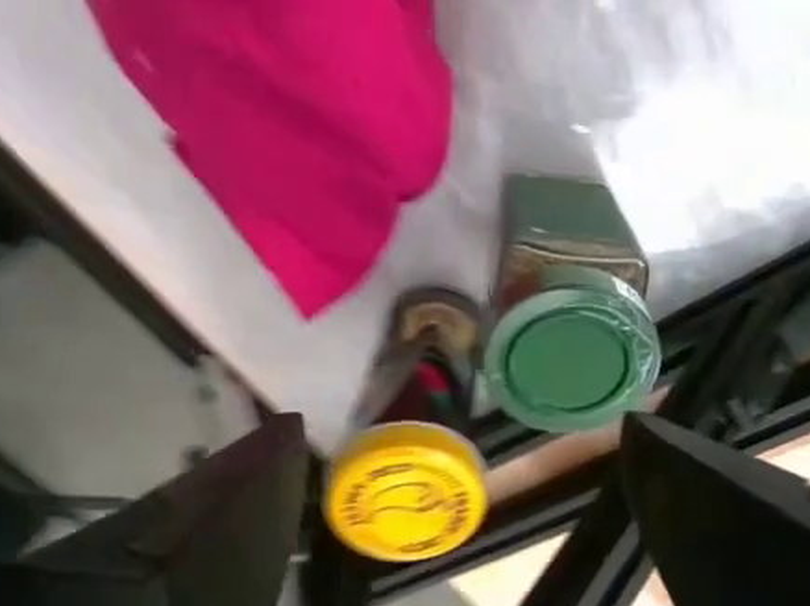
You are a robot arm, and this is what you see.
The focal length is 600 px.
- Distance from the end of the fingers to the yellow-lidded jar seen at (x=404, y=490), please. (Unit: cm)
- 7.9 cm.
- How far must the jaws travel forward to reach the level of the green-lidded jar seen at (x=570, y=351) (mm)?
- 45 mm.
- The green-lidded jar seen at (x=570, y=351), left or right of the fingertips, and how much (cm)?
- Right 3.0 cm.
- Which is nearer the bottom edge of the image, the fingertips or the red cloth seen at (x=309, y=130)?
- The fingertips.
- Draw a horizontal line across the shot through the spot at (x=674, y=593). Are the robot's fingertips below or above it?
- Above.
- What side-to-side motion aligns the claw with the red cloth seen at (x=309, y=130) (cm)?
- Left 4.1 cm.
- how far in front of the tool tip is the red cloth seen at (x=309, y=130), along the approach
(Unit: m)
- 0.097 m.
